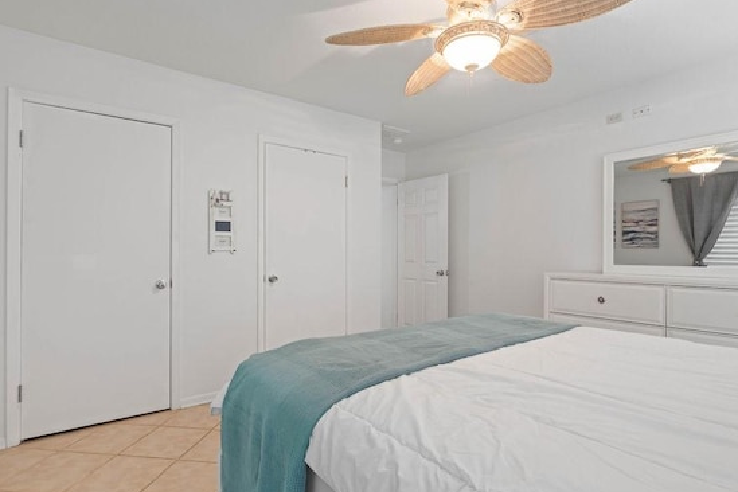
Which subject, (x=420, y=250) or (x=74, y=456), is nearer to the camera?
(x=74, y=456)

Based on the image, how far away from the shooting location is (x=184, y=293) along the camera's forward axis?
2.91m

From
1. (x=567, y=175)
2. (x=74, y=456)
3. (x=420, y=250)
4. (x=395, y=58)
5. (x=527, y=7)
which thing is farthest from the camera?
(x=420, y=250)

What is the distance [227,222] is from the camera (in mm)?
3115

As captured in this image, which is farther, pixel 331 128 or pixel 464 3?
pixel 331 128

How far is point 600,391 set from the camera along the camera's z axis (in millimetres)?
1091

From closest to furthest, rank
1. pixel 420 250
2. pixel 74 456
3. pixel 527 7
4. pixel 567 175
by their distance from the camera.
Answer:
pixel 527 7 < pixel 74 456 < pixel 567 175 < pixel 420 250

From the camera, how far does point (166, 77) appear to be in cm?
289

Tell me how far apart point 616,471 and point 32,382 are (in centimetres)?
299

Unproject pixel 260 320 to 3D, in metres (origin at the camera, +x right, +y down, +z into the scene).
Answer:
(-0.88, 0.60, 3.26)

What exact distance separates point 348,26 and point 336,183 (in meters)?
1.55

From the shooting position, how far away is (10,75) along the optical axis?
2370mm

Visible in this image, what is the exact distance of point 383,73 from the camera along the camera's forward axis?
2.95 m

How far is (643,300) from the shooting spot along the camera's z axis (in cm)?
277

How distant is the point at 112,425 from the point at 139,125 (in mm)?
1992

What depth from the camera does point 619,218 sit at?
10.5 ft

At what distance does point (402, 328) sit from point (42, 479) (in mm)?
1931

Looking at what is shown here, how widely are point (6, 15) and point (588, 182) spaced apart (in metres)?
4.06

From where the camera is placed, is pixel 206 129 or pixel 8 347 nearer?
pixel 8 347

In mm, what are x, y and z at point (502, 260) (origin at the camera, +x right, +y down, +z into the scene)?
(1321, 145, 4080)

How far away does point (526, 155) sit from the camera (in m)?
3.89

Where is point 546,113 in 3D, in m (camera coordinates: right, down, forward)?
(1.58, -1.18, 3.72)

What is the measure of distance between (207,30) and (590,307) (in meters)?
3.17
